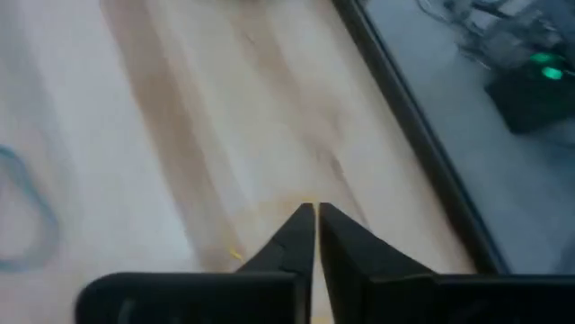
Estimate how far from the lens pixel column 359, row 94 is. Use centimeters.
Looks like 28.4 cm.
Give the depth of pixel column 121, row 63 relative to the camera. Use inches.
About 7.5 in from the camera.
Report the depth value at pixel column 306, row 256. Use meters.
Close to 0.066 m.
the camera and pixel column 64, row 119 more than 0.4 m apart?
Nope.
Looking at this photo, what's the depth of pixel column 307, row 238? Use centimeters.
It's roughly 7.5 cm from the lens.
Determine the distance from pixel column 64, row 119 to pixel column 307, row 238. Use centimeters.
Somewhere around 16.6 cm.
